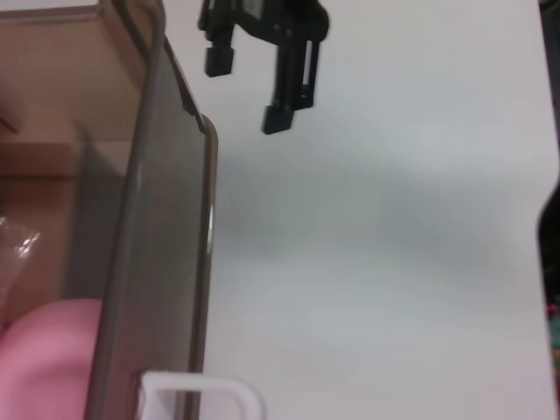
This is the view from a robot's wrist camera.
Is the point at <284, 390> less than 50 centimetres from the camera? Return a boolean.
True
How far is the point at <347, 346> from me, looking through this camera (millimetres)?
Roughly 364 millimetres
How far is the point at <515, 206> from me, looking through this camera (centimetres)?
Roughly 37.9 centimetres
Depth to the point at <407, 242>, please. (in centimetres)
Roughly 37.7 centimetres
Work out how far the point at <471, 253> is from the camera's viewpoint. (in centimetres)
Roughly 37.3 centimetres
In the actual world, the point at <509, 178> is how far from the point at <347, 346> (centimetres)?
Roughly 16.6 centimetres
